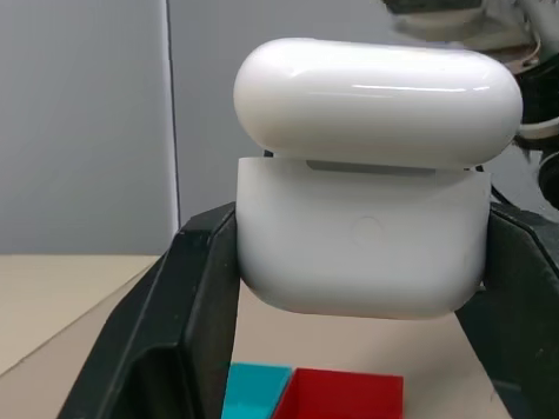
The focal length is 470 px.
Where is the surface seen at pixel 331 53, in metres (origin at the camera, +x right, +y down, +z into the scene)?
(0.008, -0.026, 0.075)

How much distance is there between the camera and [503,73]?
0.08m

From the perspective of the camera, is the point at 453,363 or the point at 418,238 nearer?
the point at 418,238

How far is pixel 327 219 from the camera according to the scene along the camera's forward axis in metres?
0.09

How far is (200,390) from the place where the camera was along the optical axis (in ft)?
0.22

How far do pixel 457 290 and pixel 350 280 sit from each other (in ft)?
0.07

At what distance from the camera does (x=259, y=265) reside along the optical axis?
0.292 feet

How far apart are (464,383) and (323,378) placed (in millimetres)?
110

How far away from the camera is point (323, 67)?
7.3 centimetres

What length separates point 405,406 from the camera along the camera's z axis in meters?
0.31

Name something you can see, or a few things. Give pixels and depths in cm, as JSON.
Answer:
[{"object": "white case", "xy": [366, 205], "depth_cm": 8.6}]

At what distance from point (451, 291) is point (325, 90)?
0.143 feet

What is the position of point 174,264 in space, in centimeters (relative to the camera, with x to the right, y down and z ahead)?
(-1.6, 0.9, 7.4)

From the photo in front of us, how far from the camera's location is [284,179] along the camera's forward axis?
0.285 feet

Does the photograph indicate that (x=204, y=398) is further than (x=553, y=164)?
No

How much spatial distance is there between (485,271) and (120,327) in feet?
0.22

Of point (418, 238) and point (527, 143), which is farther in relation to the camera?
point (527, 143)

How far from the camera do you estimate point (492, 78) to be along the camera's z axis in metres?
0.07
